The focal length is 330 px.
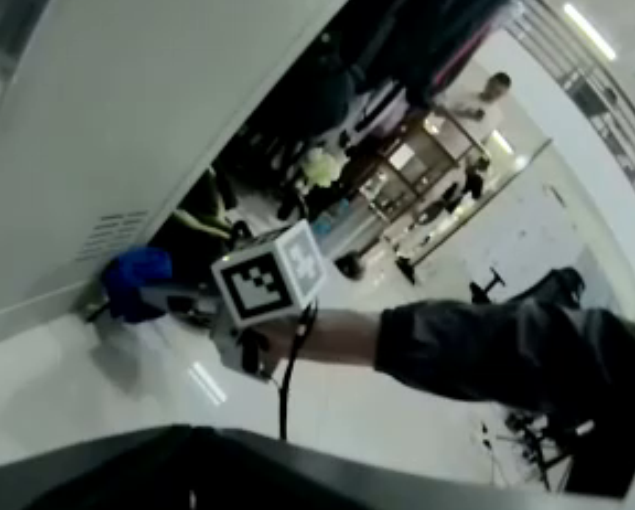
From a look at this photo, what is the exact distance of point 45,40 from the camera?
0.091 metres

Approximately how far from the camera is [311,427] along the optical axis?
1.908ft

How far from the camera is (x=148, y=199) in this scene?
0.901 ft

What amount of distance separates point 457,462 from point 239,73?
4.463 feet

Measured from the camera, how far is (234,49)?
0.690 ft

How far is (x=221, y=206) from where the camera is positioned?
498 millimetres

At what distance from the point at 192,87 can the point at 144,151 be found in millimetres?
58

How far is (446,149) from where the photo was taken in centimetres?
163.0

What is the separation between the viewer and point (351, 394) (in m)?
0.774

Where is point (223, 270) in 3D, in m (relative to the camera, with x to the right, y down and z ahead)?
(-0.079, 0.013, 0.280)

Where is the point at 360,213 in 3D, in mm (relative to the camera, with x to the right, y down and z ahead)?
(172, -165, 1379)

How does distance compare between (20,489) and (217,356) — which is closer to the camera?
(20,489)

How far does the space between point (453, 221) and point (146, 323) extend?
3850 mm

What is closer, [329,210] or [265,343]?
[265,343]

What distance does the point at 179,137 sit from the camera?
0.240 meters

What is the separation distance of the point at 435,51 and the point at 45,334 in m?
1.138

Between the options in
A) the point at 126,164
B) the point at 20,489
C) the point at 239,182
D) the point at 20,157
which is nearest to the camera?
the point at 20,489
